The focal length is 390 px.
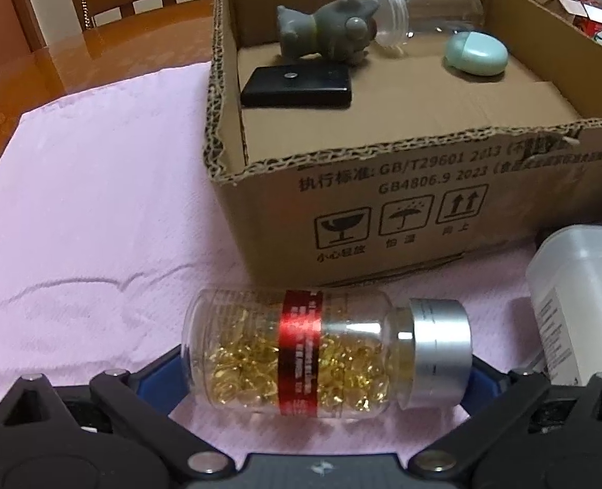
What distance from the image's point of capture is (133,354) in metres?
0.154

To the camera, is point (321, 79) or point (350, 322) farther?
point (321, 79)

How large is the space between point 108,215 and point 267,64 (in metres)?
0.163

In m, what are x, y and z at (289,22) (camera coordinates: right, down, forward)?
(-0.010, -0.152, 0.233)

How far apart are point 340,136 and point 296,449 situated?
0.156m

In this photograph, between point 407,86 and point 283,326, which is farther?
point 407,86

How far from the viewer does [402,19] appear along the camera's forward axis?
25.2cm

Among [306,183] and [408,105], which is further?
[408,105]

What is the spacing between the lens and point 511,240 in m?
0.167

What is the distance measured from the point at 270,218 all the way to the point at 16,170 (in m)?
0.263

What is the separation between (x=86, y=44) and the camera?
40.6cm

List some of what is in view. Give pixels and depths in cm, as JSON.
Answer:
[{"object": "box", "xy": [430, 198], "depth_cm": 13.0}, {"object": "pill bottle", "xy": [326, 353], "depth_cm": 10.9}]

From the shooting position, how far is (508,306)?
0.514 feet

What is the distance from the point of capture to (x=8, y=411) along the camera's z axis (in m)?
0.065

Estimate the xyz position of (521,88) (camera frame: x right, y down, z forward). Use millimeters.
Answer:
(162, -118, 237)

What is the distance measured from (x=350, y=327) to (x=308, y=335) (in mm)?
13

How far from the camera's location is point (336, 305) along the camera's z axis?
0.117 meters

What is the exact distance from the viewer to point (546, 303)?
114 millimetres
